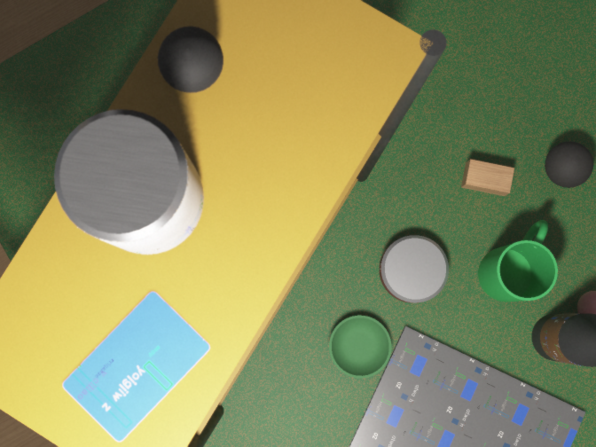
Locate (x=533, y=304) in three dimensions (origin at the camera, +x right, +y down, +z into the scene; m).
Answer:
(0.302, 0.104, 1.196)

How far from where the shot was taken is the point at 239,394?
3.869ft

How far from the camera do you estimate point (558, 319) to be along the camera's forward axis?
1.111m

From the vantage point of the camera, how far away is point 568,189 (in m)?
1.212

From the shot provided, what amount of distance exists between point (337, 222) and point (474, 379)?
264 millimetres

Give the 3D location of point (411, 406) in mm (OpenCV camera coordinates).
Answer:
(143, 231, 1170)

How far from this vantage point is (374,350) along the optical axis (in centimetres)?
118.3

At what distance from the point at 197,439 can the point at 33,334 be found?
294 millimetres

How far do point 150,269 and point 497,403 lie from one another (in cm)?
69.2

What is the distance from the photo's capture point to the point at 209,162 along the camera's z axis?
2.015 feet

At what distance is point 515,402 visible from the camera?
3.846 ft

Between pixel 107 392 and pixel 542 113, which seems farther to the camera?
pixel 542 113

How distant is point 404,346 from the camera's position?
1.177 m

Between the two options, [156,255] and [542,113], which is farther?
[542,113]

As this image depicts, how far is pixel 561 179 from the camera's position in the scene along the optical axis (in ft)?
3.832

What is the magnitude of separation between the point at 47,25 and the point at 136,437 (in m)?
1.529

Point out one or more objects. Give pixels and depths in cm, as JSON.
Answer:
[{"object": "block", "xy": [488, 177], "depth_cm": 117.9}, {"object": "can", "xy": [413, 269], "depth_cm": 116.3}, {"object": "ball", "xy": [595, 304], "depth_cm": 115.5}]

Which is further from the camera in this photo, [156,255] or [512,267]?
[512,267]
